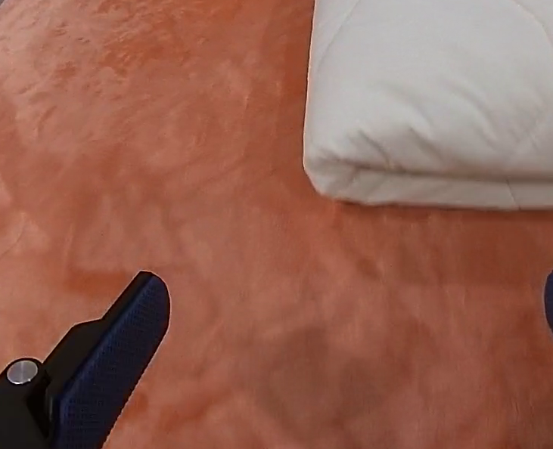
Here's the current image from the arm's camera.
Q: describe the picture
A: A folded white quilted item lies on a soft orange fabric surface, with blue and black gripper fingers at the lower left and right edge.
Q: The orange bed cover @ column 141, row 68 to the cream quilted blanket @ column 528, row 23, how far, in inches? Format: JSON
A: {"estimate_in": 10.4}
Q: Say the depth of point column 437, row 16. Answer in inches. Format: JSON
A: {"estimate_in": 6.8}
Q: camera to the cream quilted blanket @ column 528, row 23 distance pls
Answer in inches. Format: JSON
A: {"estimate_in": 6.1}
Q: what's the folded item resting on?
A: a plush orange cover
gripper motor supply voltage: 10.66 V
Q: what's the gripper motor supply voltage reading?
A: 10.66 V
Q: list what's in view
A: folded white quilt, orange fabric, gripper fingers
